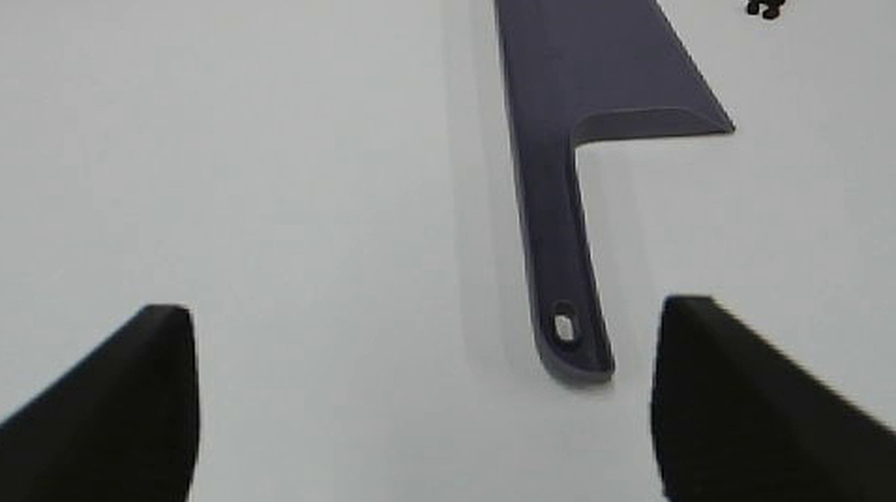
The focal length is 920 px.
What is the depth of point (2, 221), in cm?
40.0
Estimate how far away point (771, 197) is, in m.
0.39
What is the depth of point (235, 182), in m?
0.41
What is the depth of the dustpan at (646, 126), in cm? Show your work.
Real span ≈ 9.8 cm
Edges: (510, 143), (728, 117)
Apparent span = √((728 - 510)² + (143 - 117)²) = 220 px
Distance = focal length · real span / apparent span = 920 · 9.8 / 220 = 41.0 cm
